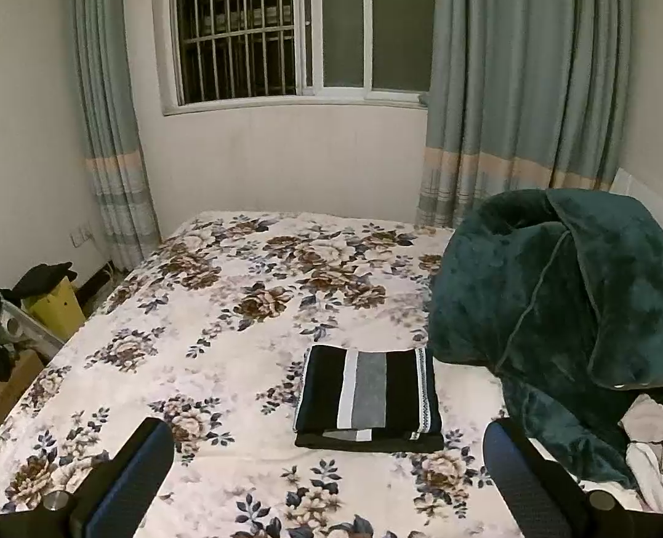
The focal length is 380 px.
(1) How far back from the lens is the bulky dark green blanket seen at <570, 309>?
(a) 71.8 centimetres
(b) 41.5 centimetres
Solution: (a)
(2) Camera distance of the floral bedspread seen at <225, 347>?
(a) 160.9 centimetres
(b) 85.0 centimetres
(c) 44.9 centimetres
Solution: (b)
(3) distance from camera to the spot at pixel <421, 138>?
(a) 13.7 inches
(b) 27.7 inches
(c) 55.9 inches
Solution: (c)
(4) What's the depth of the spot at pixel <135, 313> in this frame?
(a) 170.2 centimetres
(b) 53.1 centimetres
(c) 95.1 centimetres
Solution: (c)
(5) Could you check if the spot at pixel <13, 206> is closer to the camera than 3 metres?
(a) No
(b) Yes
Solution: (b)
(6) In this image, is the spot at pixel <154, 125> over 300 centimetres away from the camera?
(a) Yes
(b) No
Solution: (b)
